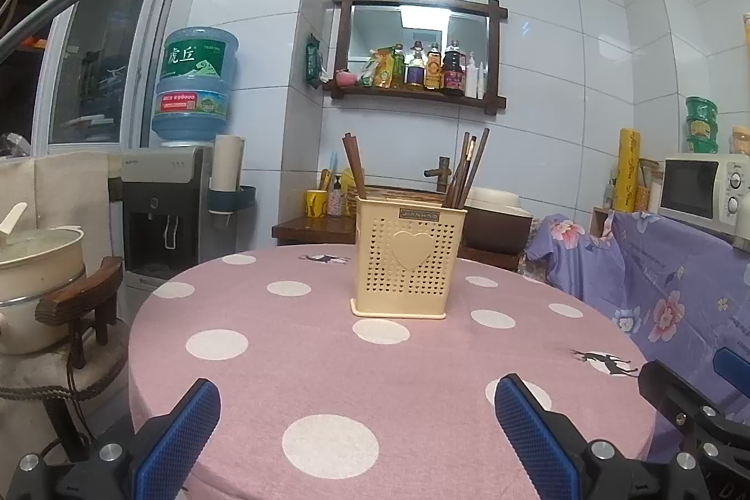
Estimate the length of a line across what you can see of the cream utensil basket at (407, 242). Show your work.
Actual span ≈ 13.2 cm
Opposite edges: (356, 256), (454, 263)
Apparent span = √((454 − 356)² + (263 − 256)²) = 98 px
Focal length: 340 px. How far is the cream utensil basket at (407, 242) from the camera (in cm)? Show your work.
Depth = focal length × actual span ÷ apparent span = 340 × 13.2 ÷ 98 = 45.8 cm
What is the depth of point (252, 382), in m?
0.295
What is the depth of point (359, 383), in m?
0.313
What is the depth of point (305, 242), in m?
1.124
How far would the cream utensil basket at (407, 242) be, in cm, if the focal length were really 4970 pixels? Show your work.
Depth = focal length × actual span ÷ apparent span = 4970 × 13.2 ÷ 98 = 669.4 cm
